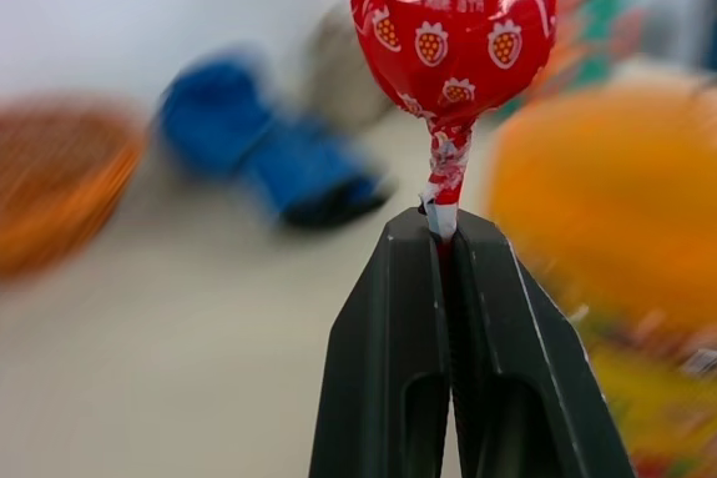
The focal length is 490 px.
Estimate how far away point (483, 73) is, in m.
0.08
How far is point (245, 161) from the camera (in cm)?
40.6
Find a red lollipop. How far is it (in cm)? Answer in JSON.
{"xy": [454, 10], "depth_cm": 7.4}
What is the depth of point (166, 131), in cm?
42.8
